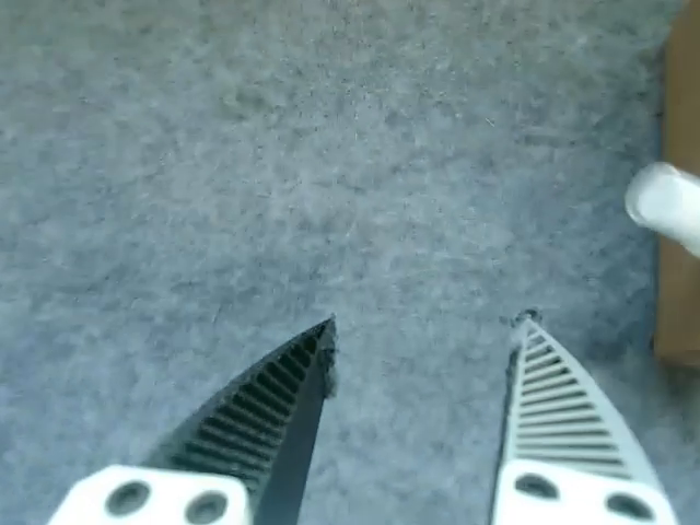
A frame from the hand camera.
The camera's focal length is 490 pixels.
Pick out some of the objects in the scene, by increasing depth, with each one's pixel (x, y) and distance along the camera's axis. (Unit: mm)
white cylindrical object: [662, 198], 142 mm
brown cardboard box: [677, 337], 176 mm

